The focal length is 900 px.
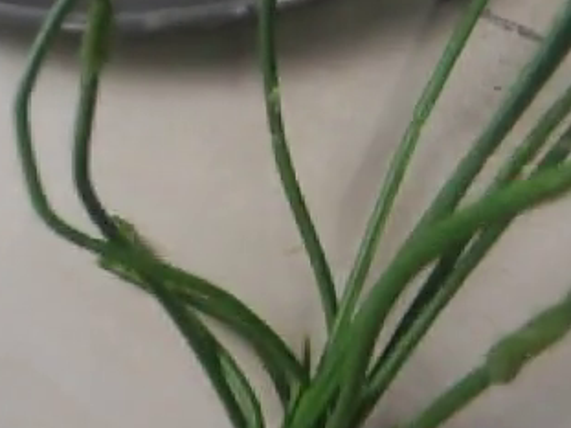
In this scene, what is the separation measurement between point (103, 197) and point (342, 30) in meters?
0.067

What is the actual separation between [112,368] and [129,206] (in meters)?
0.036

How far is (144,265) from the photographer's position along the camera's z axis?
0.655 feet

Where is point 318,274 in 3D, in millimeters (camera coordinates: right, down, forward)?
(7, 13, 196)

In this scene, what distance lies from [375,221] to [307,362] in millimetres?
35

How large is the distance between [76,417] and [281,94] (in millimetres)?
86

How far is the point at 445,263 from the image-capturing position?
196 mm

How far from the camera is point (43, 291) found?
200mm

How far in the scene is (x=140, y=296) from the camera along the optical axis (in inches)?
7.85

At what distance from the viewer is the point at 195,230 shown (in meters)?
0.202

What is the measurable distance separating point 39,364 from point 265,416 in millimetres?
51

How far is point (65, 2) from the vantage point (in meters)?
0.205

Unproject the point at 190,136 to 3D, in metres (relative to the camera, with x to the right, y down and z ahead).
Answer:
(-0.022, -0.018, 0.207)

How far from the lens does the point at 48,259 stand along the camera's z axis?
0.201 m

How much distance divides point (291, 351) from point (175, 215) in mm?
40

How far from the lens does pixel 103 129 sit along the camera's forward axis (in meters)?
0.207

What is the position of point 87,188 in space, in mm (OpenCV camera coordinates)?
(-45, -6, 205)

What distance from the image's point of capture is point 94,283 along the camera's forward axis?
0.656ft
